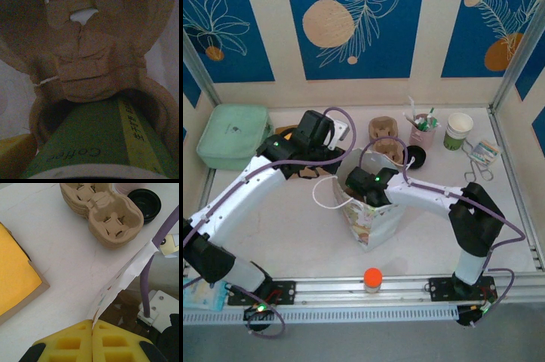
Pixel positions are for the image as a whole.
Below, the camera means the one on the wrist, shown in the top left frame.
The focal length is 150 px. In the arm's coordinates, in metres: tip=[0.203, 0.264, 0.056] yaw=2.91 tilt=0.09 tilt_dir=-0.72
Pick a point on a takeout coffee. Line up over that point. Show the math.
Takeout coffee: at (100, 149)
Where the gripper would land: (112, 105)
Offset right in the picture: about -0.002 m
Offset up in the picture: about 0.025 m, ignoring height (the point only appears below the landing spot because of the viewpoint)
Picture right, in the arm's axes = (cos(yaw), sin(yaw)) = (cos(2.91), sin(2.91)) = (-0.973, 0.230)
Picture up, in the arm's axes = (-sin(yaw), cos(yaw)) = (-0.230, -0.973)
Move = offset right * picture right + offset up * picture up = -0.002 * (-0.973, 0.230) + 0.025 * (-0.230, -0.973) = (-0.004, -0.025) m
New position = tip + move = (0.203, 0.264) + (-0.004, -0.025) = (0.199, 0.239) m
Distance to move = sqrt((-0.004)^2 + (-0.025)^2) = 0.025 m
Already lined up (within 0.02 m)? 0.025 >= 0.02, so no
